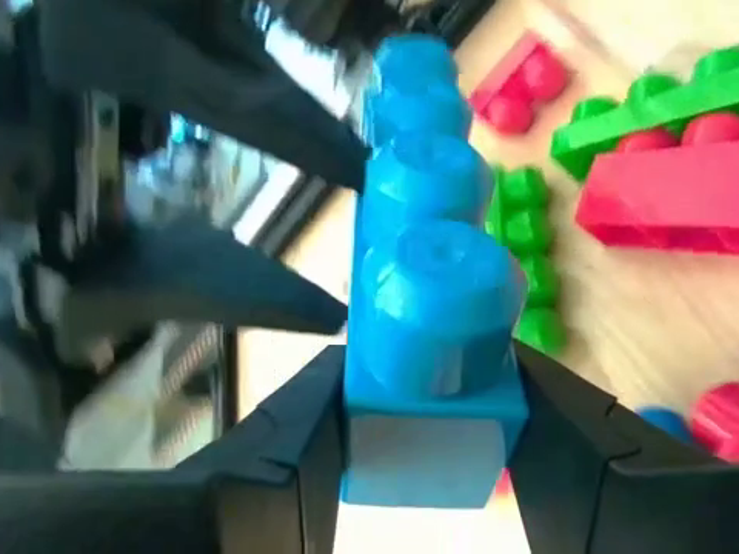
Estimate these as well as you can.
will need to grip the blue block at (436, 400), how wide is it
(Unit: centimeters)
approx. 2.9 centimeters
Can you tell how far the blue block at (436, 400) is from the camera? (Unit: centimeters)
approx. 7.8 centimeters
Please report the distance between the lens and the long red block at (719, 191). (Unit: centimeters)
approx. 19.8 centimeters
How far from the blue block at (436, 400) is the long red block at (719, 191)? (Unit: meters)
approx. 0.183 meters
